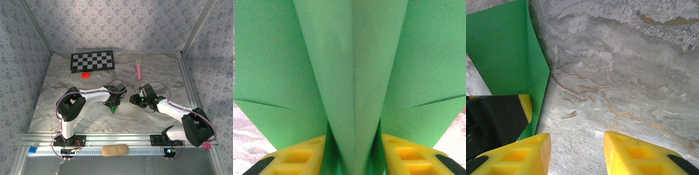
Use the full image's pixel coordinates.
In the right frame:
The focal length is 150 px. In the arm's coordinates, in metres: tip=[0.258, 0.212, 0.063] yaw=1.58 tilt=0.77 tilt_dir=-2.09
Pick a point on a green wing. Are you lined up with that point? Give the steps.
Green wing: pixel (502, 51)
Where the gripper would land, going straight down: (613, 118)
Error right in the picture ≈ -0.127 m
Error up in the picture ≈ 0.067 m
Picture right, in the arm's axes = (cos(yaw), sin(yaw)) = (cos(1.58), sin(1.58)) = (-0.009, 1.000)
Picture up, in the arm's axes = (-sin(yaw), cos(yaw)) = (-1.000, -0.009)
Move = error right × picture right + error up × picture up = -0.127 × (-0.009, 1.000) + 0.067 × (-1.000, -0.009) = (-0.066, -0.128) m
Goal = tip + move = (0.258, 0.212) + (-0.066, -0.128) = (0.192, 0.084) m
Length of the move = √((-0.066)² + (-0.128)²) = 0.144 m
Lined up (within 0.02 m)? 0.144 ≥ 0.02, so no
